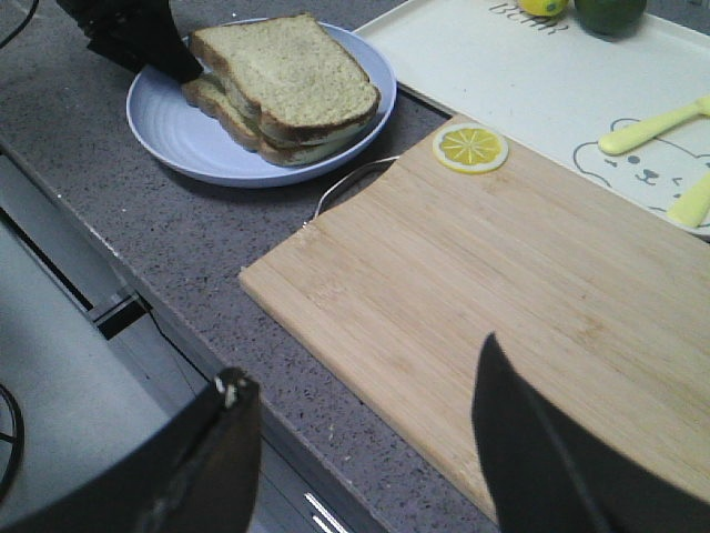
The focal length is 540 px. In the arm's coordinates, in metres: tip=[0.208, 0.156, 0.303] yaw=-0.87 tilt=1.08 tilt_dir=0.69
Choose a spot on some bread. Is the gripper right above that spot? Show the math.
Bread: at (286, 74)
Where the gripper would land: below the image
Offset right in the image ≈ -0.051 m
Offset up in the image ≈ 0.335 m
Image right, in the arm's axes = (cos(yaw), sin(yaw)) = (cos(-0.87), sin(-0.87)) = (0.645, -0.764)
Image up, in the arm's axes = (-sin(yaw), cos(yaw)) = (0.764, 0.645)
Move = offset right × image right + offset up × image up = -0.051 × (0.645, -0.764) + 0.335 × (0.764, 0.645) = (0.223, 0.255) m
Goal = tip + move = (0.208, 0.156) + (0.223, 0.255) = (0.431, 0.411) m
Length of the move = √(0.223² + 0.255²) = 0.339 m
Lined up (within 0.02 m)? 0.339 ≥ 0.02, so no
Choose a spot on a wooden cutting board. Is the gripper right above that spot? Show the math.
Wooden cutting board: at (439, 258)
Where the gripper would land: below the image
Offset right in the image ≈ 0.055 m
Offset up in the image ≈ 0.185 m
Image right, in the arm's axes = (cos(yaw), sin(yaw)) = (cos(-0.87), sin(-0.87)) = (0.645, -0.764)
Image up, in the arm's axes = (-sin(yaw), cos(yaw)) = (0.764, 0.645)
Move = offset right × image right + offset up × image up = 0.055 × (0.645, -0.764) + 0.185 × (0.764, 0.645) = (0.177, 0.077) m
Goal = tip + move = (0.208, 0.156) + (0.177, 0.077) = (0.385, 0.233) m
Length of the move = √(0.177² + 0.077²) = 0.193 m
Lined up (within 0.02 m)? 0.193 ≥ 0.02, so no
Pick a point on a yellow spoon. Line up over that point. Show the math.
Yellow spoon: at (625, 139)
Where the gripper would land: below the image
Offset right in the image ≈ 0.220 m
Offset up in the image ≈ 0.310 m
Image right, in the arm's axes = (cos(yaw), sin(yaw)) = (cos(-0.87), sin(-0.87)) = (0.645, -0.764)
Image up, in the arm's axes = (-sin(yaw), cos(yaw)) = (0.764, 0.645)
Move = offset right × image right + offset up × image up = 0.220 × (0.645, -0.764) + 0.310 × (0.764, 0.645) = (0.379, 0.032) m
Goal = tip + move = (0.208, 0.156) + (0.379, 0.032) = (0.587, 0.188) m
Length of the move = √(0.379² + 0.032²) = 0.380 m
Lined up before moving (within 0.02 m)? 0.380 ≥ 0.02, so no
